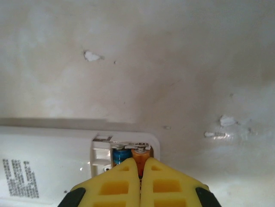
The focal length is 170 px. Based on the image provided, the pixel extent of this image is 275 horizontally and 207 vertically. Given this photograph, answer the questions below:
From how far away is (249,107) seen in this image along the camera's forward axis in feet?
0.284

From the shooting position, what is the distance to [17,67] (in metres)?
0.104

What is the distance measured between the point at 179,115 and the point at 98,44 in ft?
0.195

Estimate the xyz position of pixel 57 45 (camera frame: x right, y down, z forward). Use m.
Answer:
(-0.046, -0.034, 0.096)

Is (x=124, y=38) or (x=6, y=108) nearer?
(x=124, y=38)

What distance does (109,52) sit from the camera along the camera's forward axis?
0.303 ft

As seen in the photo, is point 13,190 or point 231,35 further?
point 13,190

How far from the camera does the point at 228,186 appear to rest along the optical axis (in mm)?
98

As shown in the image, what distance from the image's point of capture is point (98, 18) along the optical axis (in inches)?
3.51

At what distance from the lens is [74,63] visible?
97 mm

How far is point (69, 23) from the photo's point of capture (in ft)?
0.303

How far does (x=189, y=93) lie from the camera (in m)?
0.090

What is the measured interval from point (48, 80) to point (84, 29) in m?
0.038

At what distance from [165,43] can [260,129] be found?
6.7cm

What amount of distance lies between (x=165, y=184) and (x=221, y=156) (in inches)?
1.70

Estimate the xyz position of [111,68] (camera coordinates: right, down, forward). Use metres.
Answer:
(-0.015, -0.020, 0.094)

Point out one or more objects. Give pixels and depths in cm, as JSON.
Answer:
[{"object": "white remote control", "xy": [48, 165], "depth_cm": 9.5}]
